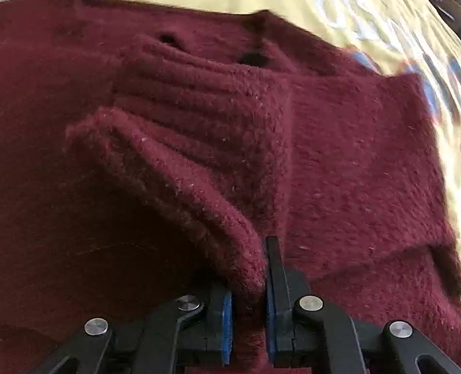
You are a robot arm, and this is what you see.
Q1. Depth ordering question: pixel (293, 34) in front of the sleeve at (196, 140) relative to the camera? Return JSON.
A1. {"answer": false}

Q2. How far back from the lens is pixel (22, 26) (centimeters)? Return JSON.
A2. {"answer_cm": 17.1}

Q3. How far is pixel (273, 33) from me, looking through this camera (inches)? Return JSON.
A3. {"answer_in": 9.3}

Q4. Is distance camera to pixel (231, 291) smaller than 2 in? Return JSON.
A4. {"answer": false}

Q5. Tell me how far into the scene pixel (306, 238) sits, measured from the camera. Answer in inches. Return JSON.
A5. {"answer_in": 6.6}

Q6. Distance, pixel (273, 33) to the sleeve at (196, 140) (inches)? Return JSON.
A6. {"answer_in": 6.6}

